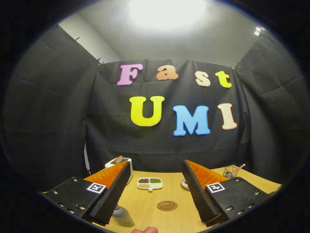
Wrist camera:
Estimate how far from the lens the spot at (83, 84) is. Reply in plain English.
From the viewpoint of this photo, the spot at (83, 84) is 81.9 centimetres away.

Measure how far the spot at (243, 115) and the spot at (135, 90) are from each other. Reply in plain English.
Straight-line distance, the spot at (243, 115) to the spot at (135, 90): 110.7 centimetres.

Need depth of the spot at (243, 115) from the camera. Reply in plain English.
The z-distance from the camera to the spot at (243, 115) is 75.7 centimetres.

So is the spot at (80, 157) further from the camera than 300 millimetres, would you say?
Yes

